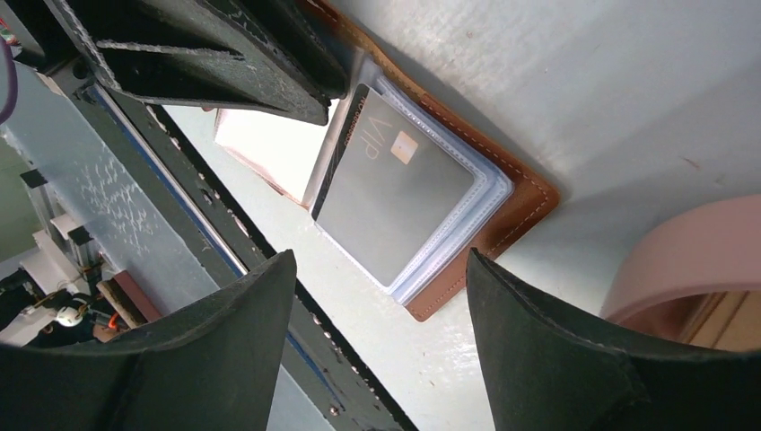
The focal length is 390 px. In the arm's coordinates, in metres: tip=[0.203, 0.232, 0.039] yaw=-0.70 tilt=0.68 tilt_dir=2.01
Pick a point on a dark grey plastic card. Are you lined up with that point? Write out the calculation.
Dark grey plastic card: pixel (397, 183)
Spot straight below the gripper: (408, 233)
Offset right in the picture: about -0.007 m
Offset up in the picture: about 0.022 m
Picture right, in the arm's axes = (cos(yaw), sin(yaw)) = (cos(-0.70), sin(-0.70)) = (0.765, -0.644)
Picture up, in the arm's axes = (-sin(yaw), cos(yaw)) = (0.644, 0.765)
Move = offset right * picture right + offset up * picture up = -0.007 * (0.765, -0.644) + 0.022 * (0.644, 0.765) = (0.009, 0.021) m
Target = tip + move = (0.203, 0.232) + (0.009, 0.021) = (0.212, 0.253) m
Length of the move = sqrt(0.009^2 + 0.021^2) = 0.023 m
Lined up (within 0.02 m)? 0.023 >= 0.02, so no
